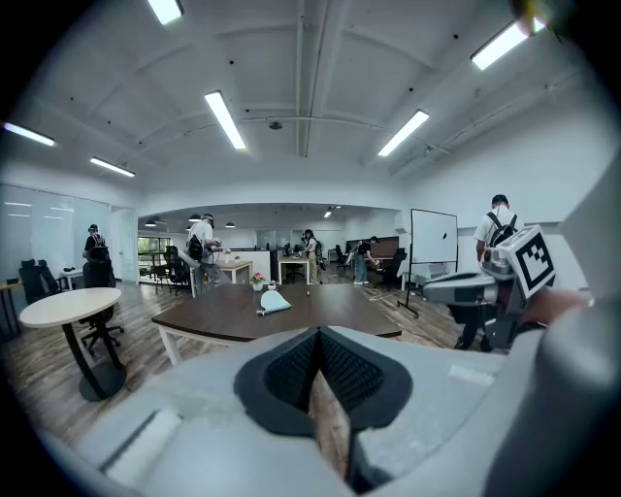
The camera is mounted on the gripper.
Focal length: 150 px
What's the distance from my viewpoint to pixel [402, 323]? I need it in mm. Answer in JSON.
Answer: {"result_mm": 1768}
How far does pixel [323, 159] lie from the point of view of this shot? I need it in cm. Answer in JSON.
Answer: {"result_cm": 323.1}
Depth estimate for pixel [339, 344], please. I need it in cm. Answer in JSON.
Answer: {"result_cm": 7.7}
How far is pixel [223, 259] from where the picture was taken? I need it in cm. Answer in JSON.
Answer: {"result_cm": 280.8}
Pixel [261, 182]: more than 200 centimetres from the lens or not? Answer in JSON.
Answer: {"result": true}
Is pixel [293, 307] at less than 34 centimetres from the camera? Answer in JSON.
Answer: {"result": false}
